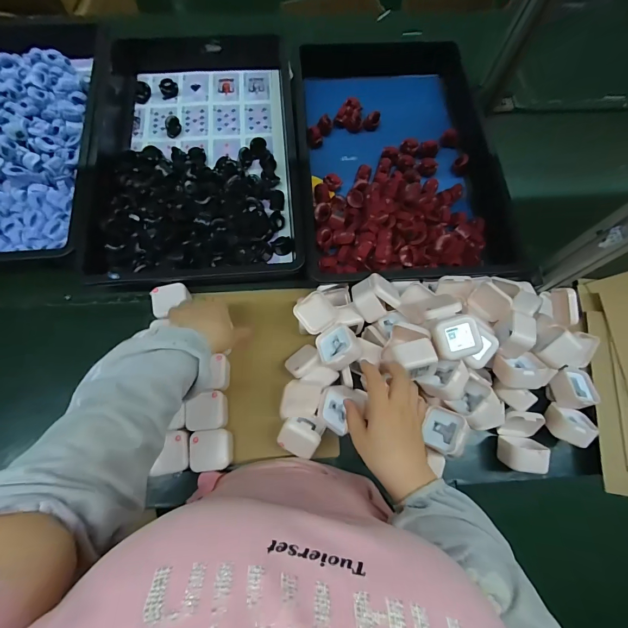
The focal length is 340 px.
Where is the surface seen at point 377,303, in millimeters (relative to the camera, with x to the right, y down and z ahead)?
(94, -15, 506)

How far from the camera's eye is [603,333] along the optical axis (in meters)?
0.566

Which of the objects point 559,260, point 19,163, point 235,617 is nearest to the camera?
point 235,617

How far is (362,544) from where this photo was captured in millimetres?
221

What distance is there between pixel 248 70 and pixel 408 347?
2.328 feet

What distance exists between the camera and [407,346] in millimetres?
453

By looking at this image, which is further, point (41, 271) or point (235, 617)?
point (41, 271)

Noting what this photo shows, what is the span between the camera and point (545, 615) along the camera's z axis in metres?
0.296

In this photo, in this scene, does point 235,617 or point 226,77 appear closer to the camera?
point 235,617

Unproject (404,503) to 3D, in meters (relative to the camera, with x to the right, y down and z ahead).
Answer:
(0.088, 0.185, 0.333)

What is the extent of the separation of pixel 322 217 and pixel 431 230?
0.195 metres

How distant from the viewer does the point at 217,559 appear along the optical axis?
7.34 inches

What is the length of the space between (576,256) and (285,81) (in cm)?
60.8

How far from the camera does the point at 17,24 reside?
81.8cm

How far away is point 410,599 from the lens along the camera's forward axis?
0.190 m

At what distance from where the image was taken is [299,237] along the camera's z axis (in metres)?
0.568

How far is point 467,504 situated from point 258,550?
0.772 feet

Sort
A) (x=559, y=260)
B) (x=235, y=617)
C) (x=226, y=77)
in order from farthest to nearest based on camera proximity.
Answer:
(x=226, y=77)
(x=559, y=260)
(x=235, y=617)

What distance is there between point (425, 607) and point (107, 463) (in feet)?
0.848

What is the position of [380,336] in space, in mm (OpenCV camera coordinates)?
(102, 35, 526)

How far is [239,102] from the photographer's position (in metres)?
0.737

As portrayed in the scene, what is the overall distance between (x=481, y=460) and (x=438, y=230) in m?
0.387
